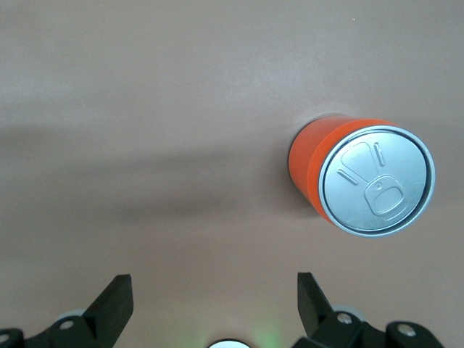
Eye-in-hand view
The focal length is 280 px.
**Question:** How long is the orange can at pixel x=363, y=170, as best you can tell?
**Answer:** roughly 24.6 cm

**Question:** Does the orange can at pixel x=363, y=170 have a width larger than 40 cm?
**Answer:** no

**Question:** how far away is the orange can at pixel x=363, y=170 from the camera in this shot
**Answer:** roughly 39.4 cm

